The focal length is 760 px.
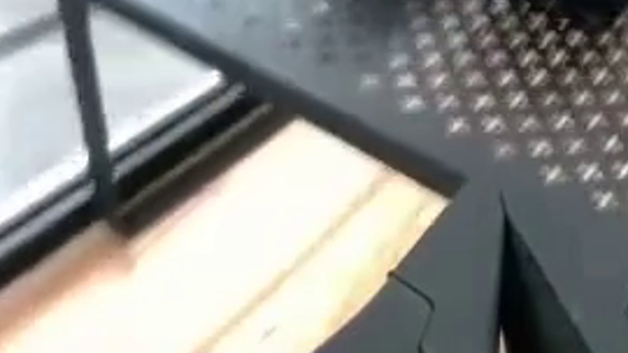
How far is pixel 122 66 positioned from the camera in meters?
1.839

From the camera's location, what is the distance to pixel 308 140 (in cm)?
43.5

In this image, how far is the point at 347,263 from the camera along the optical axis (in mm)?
372

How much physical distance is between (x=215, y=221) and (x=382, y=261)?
8.6cm

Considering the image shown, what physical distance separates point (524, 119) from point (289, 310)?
171mm

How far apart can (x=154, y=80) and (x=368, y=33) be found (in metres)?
1.607

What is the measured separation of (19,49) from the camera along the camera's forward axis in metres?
1.916

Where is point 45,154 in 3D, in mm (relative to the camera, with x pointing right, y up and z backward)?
(-542, 52, -1661)

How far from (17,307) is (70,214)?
0.046 metres

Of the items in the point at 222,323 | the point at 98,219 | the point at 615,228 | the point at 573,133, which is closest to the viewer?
the point at 615,228

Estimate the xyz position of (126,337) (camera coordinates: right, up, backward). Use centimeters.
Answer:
(-7.7, -6.7, -34.5)

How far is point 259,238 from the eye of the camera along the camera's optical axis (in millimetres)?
384

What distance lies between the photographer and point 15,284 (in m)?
0.365

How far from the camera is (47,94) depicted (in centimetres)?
180.2

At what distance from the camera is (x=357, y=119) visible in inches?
8.58

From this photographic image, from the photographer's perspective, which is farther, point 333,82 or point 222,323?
point 222,323

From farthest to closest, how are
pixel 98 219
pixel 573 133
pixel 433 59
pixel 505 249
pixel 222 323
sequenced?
pixel 98 219 > pixel 222 323 > pixel 433 59 > pixel 573 133 > pixel 505 249

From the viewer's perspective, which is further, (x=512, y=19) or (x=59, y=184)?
(x=59, y=184)

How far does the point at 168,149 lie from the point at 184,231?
1.88 inches

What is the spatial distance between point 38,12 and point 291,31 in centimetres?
194.8

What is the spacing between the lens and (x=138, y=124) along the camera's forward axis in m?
0.426

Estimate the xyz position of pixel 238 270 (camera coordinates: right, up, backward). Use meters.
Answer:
(-0.033, -0.043, -0.370)

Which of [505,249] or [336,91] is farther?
[336,91]
